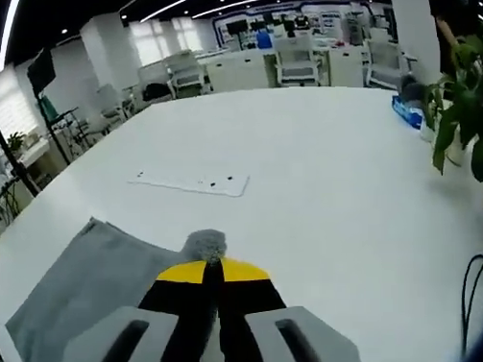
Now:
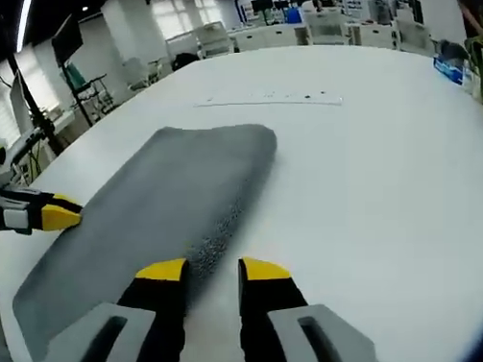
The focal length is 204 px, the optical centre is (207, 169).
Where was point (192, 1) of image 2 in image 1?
[170, 23]
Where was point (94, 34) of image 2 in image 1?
[72, 57]
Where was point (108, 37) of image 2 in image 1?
[85, 62]
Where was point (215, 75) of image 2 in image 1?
[158, 134]
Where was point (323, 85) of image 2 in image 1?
[238, 164]
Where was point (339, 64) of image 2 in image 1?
[274, 124]
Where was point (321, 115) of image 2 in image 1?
[214, 212]
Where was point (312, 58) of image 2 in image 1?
[252, 113]
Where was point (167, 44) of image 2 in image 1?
[139, 73]
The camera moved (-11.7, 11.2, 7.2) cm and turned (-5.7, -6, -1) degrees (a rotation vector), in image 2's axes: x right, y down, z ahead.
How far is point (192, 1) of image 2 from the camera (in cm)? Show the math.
In image 1: (170, 23)
Lens distortion: too large to triangulate
Depth by eye ≈ 480.8 cm
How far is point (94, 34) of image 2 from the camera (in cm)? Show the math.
In image 1: (72, 57)
Lens distortion: too large to triangulate
Depth by eye ≈ 350.8 cm
